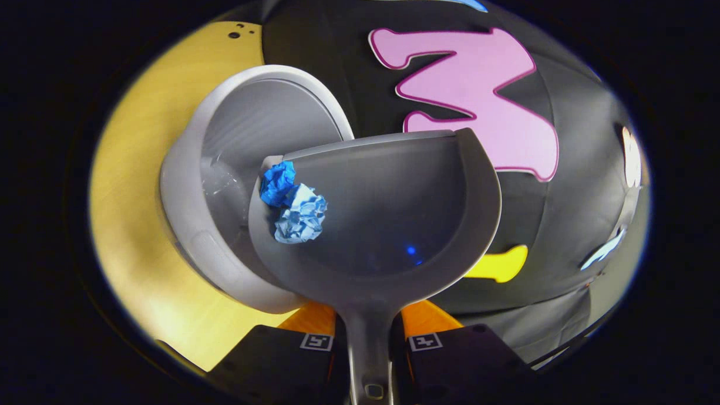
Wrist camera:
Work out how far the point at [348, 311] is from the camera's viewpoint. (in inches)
3.7 inches.

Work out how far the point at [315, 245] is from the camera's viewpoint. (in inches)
6.1 inches.

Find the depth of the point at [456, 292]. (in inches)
17.4 inches.

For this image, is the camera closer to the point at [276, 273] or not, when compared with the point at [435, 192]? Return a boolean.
True

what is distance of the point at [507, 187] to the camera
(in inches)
10.0 inches.

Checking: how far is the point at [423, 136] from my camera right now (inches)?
6.1 inches.

